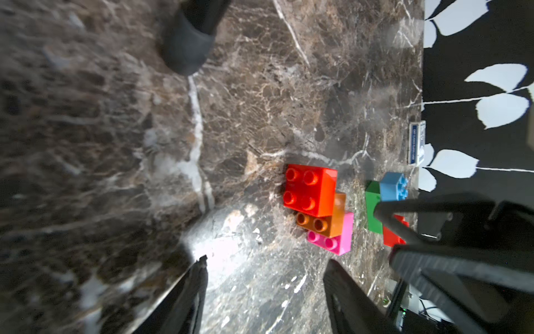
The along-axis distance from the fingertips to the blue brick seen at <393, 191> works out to 133 mm.
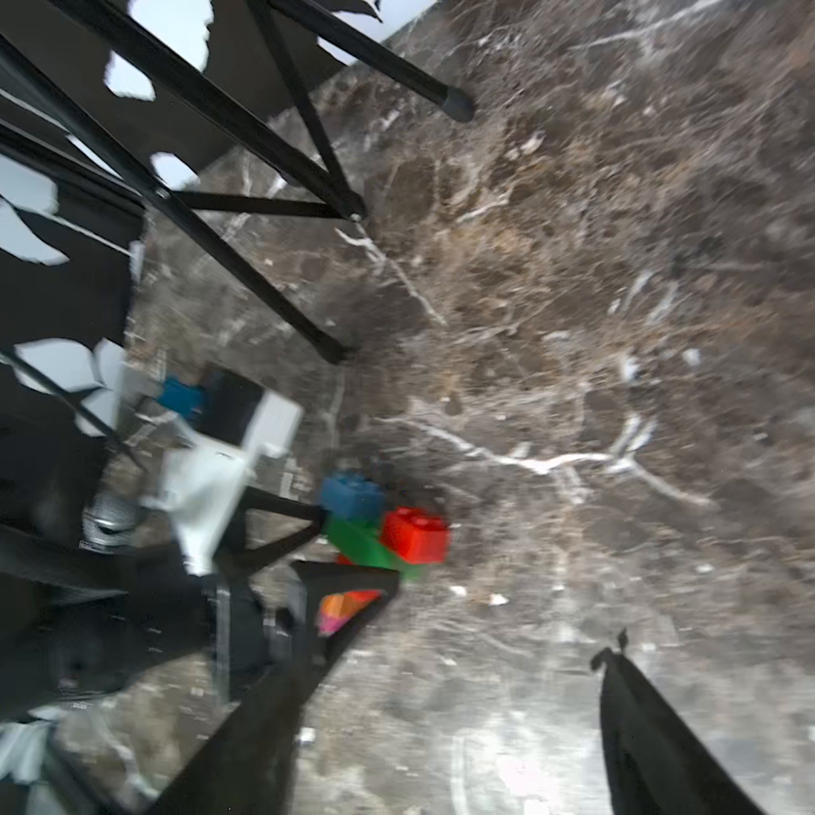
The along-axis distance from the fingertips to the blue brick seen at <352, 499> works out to 195 mm.
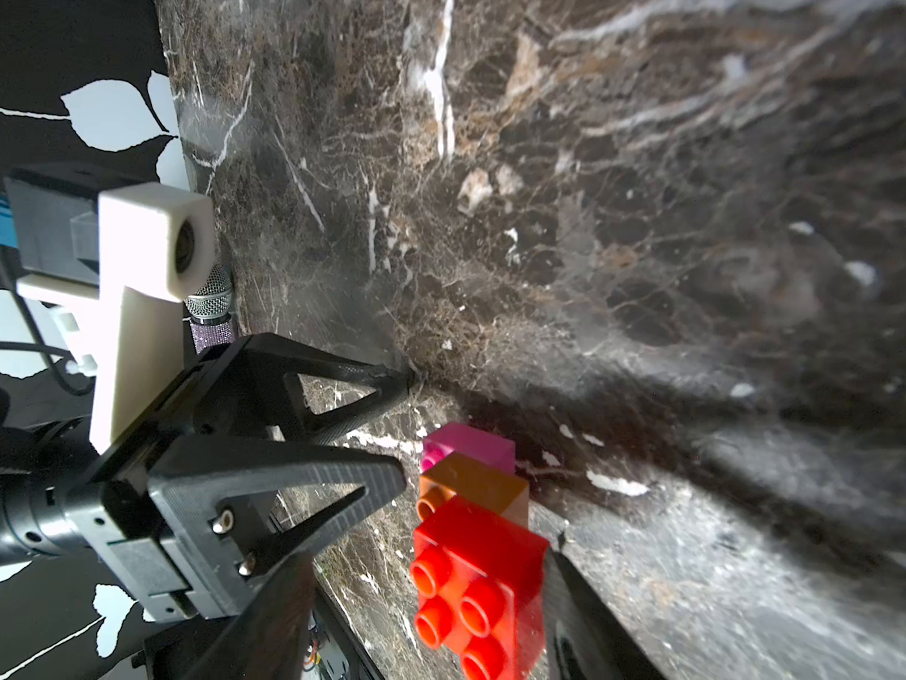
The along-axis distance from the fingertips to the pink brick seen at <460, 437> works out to 57 mm.
